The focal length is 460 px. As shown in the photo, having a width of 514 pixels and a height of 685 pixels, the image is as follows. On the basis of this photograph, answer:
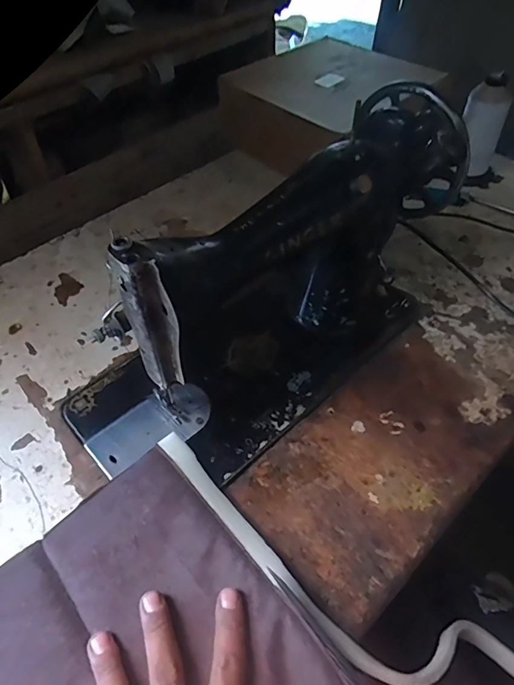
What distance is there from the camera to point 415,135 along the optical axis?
1.347 ft

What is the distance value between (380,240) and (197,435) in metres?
0.254

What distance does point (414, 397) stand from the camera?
0.449 meters

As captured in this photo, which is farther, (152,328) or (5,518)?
(5,518)

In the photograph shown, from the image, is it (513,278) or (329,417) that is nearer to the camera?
(329,417)

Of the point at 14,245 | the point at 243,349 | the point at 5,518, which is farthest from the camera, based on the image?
the point at 14,245

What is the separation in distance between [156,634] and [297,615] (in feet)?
0.316

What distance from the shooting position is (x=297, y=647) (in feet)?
0.999

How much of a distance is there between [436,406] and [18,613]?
0.386 meters

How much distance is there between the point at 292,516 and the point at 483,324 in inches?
12.06

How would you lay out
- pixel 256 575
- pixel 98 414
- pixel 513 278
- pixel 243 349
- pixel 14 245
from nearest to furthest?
pixel 256 575, pixel 98 414, pixel 243 349, pixel 513 278, pixel 14 245

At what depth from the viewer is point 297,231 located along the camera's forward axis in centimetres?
37.1

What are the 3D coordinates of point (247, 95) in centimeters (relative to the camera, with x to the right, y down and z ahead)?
(-1.5, -36.6, 67.9)

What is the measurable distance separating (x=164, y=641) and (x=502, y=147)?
0.764 m

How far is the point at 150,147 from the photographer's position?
0.751 metres

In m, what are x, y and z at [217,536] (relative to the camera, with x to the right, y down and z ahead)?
(-0.030, 0.151, 0.356)

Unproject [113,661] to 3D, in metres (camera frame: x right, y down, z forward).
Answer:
(-0.095, 0.211, 0.303)

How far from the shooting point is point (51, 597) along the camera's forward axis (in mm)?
336

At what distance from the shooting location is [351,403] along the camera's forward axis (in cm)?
44.9

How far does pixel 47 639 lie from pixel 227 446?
0.630ft

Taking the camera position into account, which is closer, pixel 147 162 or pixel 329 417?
pixel 329 417

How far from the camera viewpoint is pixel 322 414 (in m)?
0.444

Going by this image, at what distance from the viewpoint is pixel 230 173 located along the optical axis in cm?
71.5
